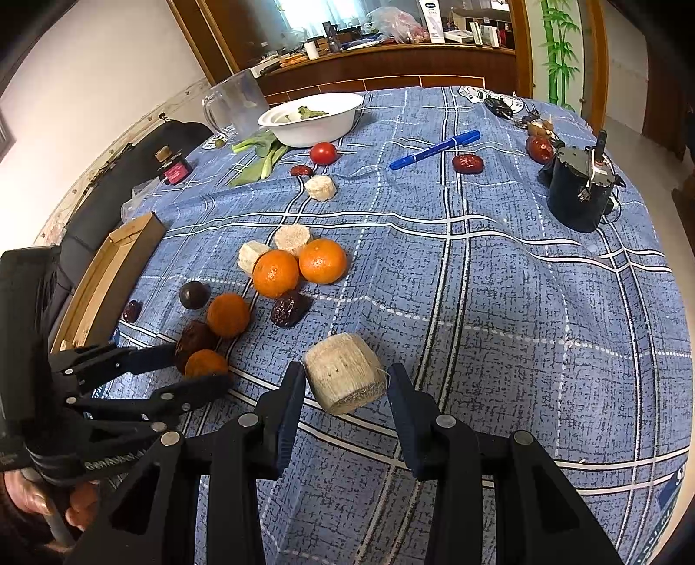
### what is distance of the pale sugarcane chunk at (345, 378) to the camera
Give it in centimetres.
10.7 centimetres from the camera.

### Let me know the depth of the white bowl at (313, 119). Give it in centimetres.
Maybe 26.5 centimetres.

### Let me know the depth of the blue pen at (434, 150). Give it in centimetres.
25.1 centimetres, roughly.

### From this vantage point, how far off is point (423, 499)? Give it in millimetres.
Depth: 103 millimetres.

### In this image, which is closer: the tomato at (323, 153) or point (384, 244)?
The closer one is point (384, 244).

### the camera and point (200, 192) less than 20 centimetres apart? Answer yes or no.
No.

